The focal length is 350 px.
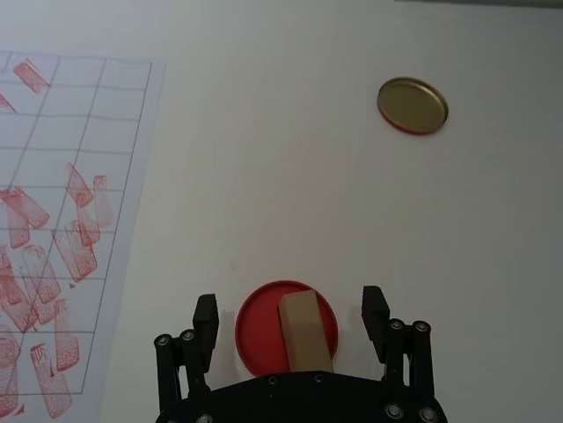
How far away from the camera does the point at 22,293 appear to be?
218 millimetres

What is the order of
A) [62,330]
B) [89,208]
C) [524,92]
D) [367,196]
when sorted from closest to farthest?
1. [62,330]
2. [89,208]
3. [367,196]
4. [524,92]

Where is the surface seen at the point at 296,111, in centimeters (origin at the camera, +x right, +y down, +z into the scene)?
(1.1, -8.7, 30.0)

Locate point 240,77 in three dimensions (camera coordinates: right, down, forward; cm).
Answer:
(-3.8, -11.9, 30.7)

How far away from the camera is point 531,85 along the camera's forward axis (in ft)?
1.146

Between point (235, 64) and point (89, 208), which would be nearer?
point (89, 208)

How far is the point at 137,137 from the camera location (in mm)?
271

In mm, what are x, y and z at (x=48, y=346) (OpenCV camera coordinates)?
(-144, 83, 209)

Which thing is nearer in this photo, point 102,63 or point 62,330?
point 62,330

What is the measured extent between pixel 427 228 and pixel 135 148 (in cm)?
23.9

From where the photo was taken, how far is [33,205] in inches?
9.50

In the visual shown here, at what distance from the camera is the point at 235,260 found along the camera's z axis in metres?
0.248

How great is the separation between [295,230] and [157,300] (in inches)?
4.28

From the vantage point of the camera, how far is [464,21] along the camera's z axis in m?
0.373

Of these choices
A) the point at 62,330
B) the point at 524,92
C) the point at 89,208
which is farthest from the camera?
the point at 524,92

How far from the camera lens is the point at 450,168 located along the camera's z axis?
29.8 cm

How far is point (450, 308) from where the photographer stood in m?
0.247

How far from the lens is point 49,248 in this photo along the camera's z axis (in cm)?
23.1

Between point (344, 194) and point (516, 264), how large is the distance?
0.145 m

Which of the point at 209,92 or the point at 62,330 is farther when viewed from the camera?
the point at 209,92

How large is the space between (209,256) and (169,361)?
0.108 meters

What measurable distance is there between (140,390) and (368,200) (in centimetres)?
20.8

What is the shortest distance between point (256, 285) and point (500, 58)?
1.125 ft
